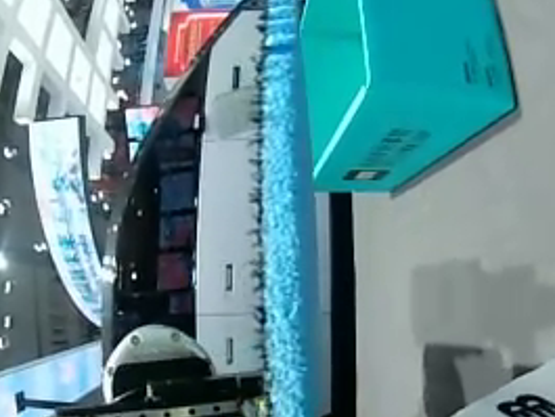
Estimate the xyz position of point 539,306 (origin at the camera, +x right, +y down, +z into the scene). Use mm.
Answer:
(212, 75, 309)

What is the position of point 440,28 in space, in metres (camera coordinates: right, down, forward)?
(0.138, -0.162, 0.349)

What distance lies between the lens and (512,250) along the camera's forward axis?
1.166ft

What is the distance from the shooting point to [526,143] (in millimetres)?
333

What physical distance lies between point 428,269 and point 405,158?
15.1 centimetres

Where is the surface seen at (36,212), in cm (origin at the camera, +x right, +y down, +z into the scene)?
(-399.0, -4.5, 661.1)

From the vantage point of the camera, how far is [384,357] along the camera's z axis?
718mm

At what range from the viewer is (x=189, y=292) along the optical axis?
2669mm

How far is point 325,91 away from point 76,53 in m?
7.661

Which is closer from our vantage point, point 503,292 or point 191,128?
point 503,292

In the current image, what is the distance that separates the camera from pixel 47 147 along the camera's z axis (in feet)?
20.950

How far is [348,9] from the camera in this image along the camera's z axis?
25.42 inches

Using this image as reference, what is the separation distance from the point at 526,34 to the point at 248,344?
2.388 meters

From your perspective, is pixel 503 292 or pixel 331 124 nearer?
pixel 503 292

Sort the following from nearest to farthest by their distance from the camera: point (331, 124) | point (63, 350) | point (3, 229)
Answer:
point (331, 124)
point (3, 229)
point (63, 350)

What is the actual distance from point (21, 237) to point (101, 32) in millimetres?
3784

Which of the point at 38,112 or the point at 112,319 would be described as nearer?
the point at 112,319

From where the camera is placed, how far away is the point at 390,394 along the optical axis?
2.184 feet

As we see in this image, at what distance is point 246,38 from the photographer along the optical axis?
2880mm

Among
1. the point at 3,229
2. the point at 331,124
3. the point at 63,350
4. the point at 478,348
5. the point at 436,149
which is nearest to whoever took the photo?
the point at 478,348

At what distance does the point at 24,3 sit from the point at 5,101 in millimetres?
1733

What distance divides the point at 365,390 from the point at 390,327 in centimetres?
21.3

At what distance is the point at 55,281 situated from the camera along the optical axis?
21.819ft
